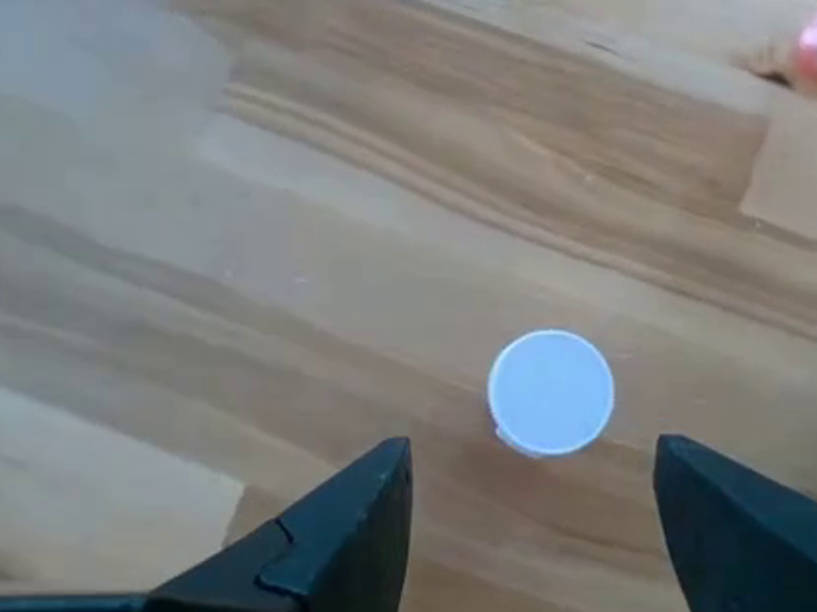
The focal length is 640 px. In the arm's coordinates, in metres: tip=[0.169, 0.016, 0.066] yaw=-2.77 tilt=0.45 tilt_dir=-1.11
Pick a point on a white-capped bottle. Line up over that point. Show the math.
White-capped bottle: pixel (552, 393)
Spot straight below the gripper: (539, 453)
Gap right in the image ≈ 0.002 m
Gap up in the image ≈ 0.012 m
Image right, in the arm's axes = (cos(yaw), sin(yaw)) = (cos(-2.77), sin(-2.77)) = (-0.932, -0.363)
Image up, in the arm's axes = (-sin(yaw), cos(yaw)) = (0.363, -0.932)
Move = gap right × image right + gap up × image up = 0.002 × (-0.932, -0.363) + 0.012 × (0.363, -0.932) = (0.002, -0.012) m
New position = tip + move = (0.169, 0.016) + (0.002, -0.012) = (0.171, 0.004) m
Distance to move = √(0.002² + (-0.012)²) = 0.012 m
Lined up to begin with (within 0.02 m)? 0.012 < 0.02, so yes
